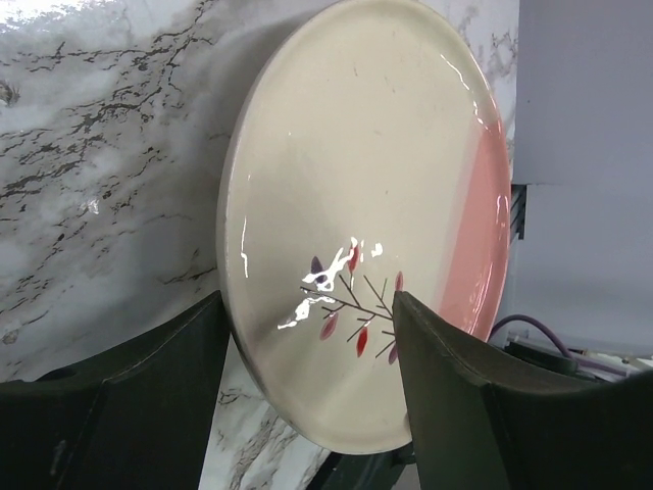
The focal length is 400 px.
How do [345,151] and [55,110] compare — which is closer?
[55,110]

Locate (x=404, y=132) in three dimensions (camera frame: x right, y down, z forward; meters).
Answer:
(0.037, -0.057, 0.195)

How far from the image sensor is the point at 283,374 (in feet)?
0.51

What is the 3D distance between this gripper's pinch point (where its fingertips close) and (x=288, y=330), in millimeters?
17

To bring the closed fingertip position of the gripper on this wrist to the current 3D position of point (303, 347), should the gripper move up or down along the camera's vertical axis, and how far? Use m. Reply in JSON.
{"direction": "down", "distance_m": 0.021}

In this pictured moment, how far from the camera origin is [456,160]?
22.9cm

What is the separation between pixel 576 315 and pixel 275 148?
68.4 cm

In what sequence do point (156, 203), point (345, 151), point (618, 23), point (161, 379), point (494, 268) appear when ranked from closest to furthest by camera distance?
point (161, 379)
point (156, 203)
point (345, 151)
point (494, 268)
point (618, 23)

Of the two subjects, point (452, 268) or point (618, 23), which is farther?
point (618, 23)

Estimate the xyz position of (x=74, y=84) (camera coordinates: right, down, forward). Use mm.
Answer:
(-77, -50, 119)

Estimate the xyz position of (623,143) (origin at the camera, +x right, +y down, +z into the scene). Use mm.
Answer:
(360, -130, 482)

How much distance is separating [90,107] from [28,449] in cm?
10.6

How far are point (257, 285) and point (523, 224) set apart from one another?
590 millimetres

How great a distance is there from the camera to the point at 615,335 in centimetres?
64.3

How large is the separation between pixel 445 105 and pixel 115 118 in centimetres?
16.0

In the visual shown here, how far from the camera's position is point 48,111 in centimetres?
11.5

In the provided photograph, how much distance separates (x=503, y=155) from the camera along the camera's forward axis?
0.816ft

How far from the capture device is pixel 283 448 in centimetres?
24.3

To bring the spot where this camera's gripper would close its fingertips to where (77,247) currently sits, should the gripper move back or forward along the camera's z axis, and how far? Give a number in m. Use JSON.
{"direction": "back", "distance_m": 0.020}

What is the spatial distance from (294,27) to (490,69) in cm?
29.3

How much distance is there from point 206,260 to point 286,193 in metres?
0.05

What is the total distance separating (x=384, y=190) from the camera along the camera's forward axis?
0.624 feet

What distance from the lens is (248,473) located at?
222 mm

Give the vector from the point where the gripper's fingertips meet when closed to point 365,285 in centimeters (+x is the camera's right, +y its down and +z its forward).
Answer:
(2.3, -0.2, 3.6)

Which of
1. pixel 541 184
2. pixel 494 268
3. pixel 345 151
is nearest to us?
pixel 345 151

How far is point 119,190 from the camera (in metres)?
0.14
